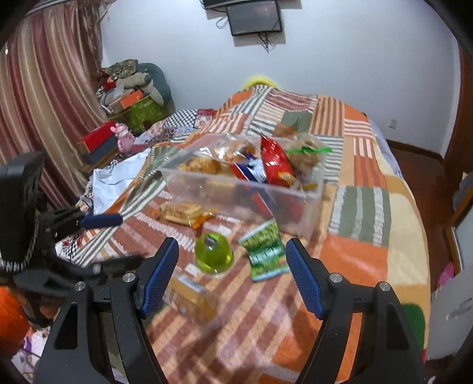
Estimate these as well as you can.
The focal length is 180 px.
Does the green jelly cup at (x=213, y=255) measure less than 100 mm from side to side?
Yes
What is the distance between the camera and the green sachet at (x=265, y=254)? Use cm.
19.7
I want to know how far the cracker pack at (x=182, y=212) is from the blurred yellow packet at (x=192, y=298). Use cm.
14.8
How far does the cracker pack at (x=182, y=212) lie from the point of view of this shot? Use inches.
10.5
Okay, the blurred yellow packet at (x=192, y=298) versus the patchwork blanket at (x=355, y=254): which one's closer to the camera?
blurred yellow packet
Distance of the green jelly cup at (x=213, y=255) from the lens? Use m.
0.200
